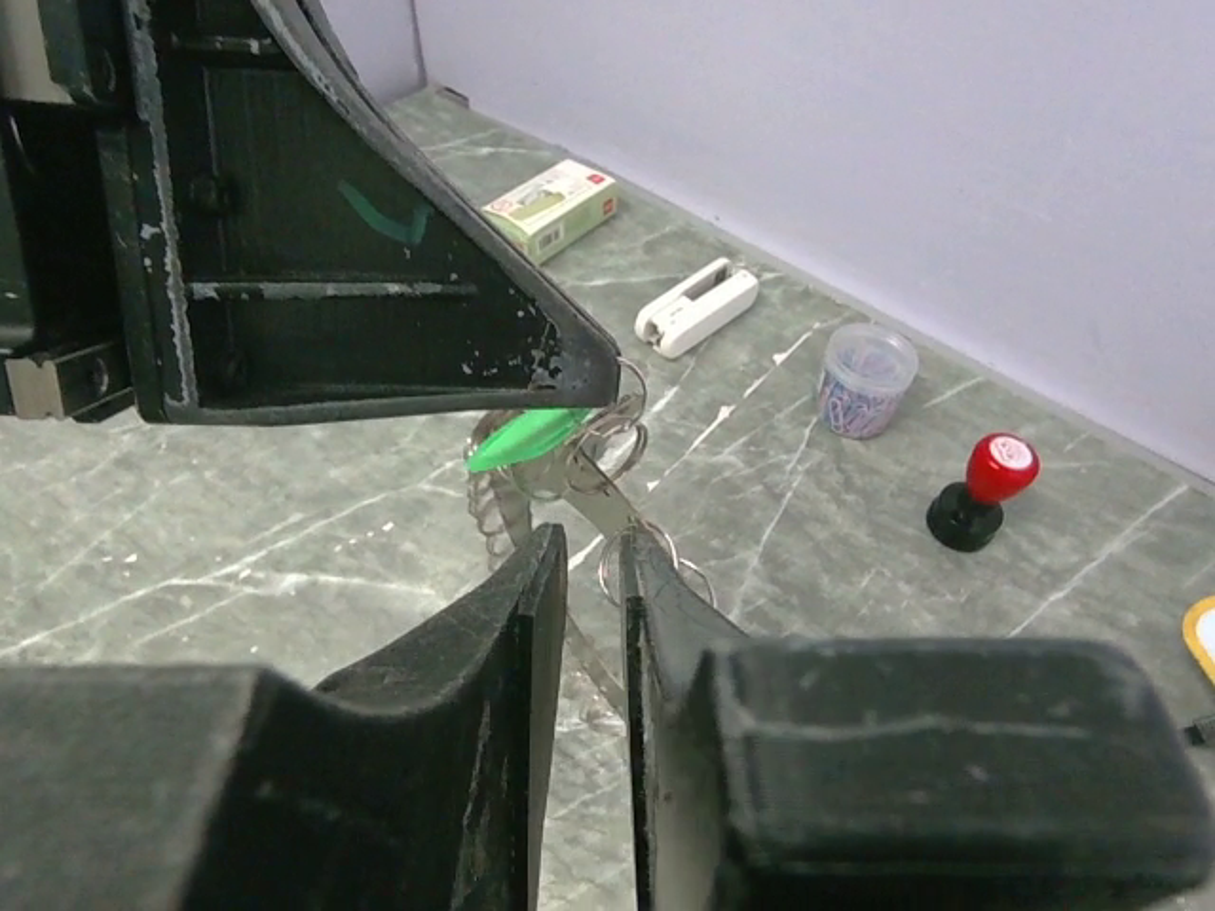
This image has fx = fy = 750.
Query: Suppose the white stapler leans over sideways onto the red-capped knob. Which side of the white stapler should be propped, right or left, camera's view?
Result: Right
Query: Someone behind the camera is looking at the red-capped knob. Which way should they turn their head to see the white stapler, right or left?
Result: Left
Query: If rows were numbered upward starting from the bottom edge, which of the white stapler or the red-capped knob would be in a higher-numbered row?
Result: The white stapler
